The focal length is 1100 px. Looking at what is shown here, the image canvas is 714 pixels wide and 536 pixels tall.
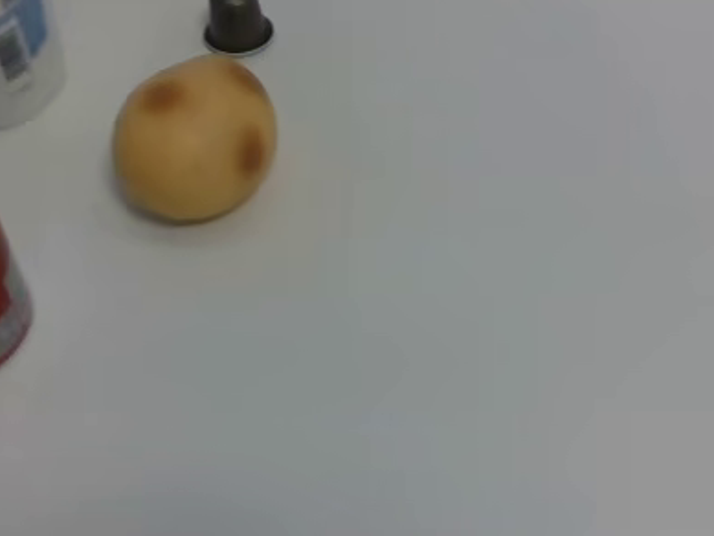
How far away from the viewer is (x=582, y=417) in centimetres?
42.1

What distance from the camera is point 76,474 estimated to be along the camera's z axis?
404mm

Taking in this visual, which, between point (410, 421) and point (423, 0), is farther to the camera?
point (423, 0)

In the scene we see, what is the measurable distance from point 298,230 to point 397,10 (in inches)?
6.32

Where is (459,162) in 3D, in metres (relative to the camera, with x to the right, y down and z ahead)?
(0.047, -0.049, 0.509)

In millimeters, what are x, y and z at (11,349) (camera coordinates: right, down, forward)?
(-134, 32, 430)

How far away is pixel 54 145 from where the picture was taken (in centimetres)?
51.2

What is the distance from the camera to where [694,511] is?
397 millimetres

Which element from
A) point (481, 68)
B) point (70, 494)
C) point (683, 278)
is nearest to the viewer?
point (70, 494)

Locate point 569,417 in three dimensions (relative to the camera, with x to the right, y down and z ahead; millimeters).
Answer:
(81, 57, 421)

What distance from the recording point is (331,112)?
1.734 feet

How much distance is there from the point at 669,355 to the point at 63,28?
33.9cm

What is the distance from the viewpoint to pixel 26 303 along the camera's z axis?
439mm

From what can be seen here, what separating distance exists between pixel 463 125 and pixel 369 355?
0.461 feet

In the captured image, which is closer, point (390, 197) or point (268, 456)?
point (268, 456)

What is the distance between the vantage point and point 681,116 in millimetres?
529

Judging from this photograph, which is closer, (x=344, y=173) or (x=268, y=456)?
(x=268, y=456)

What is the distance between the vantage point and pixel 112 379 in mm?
431

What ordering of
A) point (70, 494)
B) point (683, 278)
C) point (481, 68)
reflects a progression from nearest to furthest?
point (70, 494), point (683, 278), point (481, 68)

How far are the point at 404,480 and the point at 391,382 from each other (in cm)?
4.3

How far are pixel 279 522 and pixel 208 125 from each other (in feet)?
0.530

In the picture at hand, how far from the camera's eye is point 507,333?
446 millimetres

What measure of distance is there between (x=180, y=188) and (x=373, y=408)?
0.394 feet
